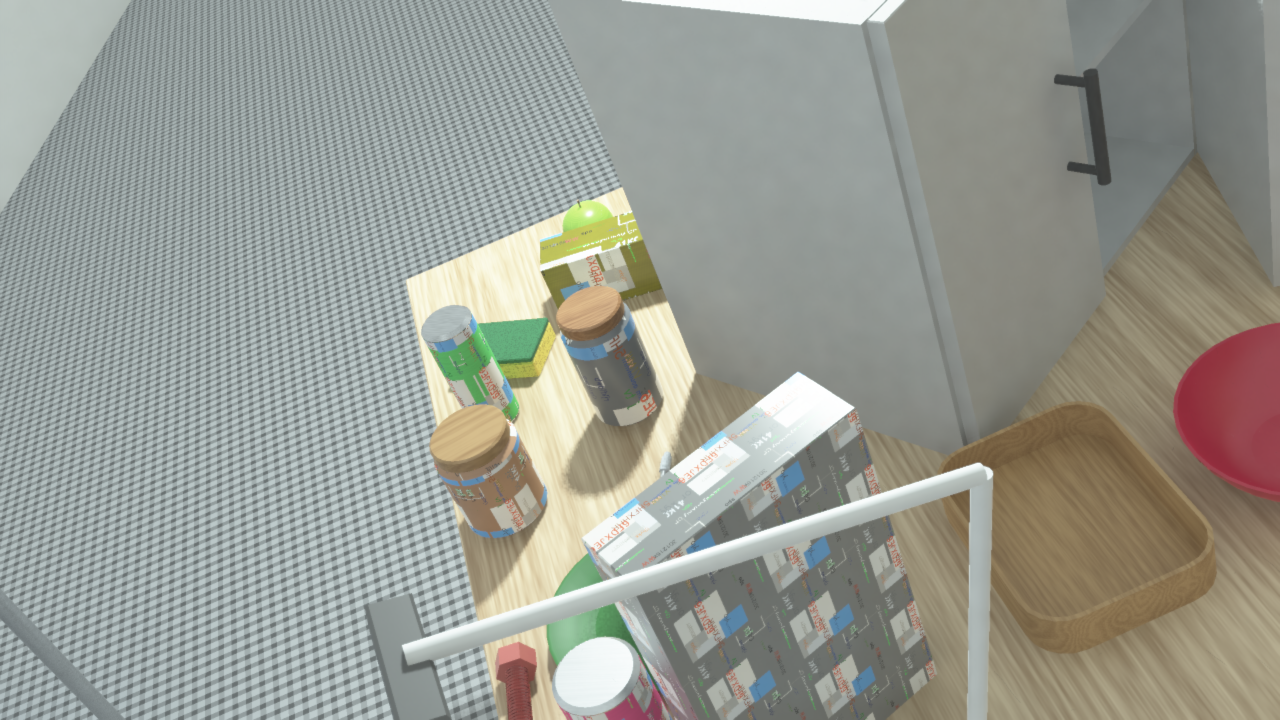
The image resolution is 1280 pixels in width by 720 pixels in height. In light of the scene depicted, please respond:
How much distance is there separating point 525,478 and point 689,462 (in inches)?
16.49

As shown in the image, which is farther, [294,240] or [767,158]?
[294,240]

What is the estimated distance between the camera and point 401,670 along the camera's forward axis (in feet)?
2.213

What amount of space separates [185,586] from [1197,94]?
1.897 metres

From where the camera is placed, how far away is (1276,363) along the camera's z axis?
1.118 meters

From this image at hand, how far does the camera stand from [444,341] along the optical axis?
1.322 metres

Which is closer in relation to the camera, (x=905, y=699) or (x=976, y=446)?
(x=905, y=699)

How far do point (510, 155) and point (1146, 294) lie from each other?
2190 millimetres

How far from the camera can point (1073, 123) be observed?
3.737ft

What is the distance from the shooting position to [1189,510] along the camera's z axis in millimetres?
1028

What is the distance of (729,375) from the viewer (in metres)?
1.335

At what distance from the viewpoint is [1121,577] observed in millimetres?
1041

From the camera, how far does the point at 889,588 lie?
0.955 meters

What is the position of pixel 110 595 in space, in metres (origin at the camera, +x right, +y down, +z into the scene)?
(-0.965, 0.429, 2.536)

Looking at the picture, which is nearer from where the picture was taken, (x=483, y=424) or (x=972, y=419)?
(x=972, y=419)

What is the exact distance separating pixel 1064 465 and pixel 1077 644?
0.182m

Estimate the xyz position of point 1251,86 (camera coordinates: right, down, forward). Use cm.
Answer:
(49.4, -22.1, 112.3)
